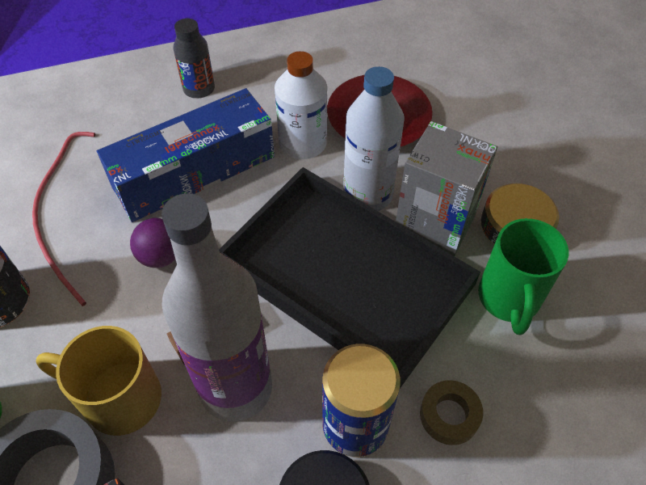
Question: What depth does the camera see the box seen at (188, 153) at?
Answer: 0.758m

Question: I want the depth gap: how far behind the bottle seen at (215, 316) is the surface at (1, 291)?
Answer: 0.185m

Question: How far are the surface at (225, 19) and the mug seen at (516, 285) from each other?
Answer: 1.733m

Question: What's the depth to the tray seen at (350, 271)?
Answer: 0.748m

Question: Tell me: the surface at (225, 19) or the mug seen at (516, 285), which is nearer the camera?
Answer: the mug seen at (516, 285)

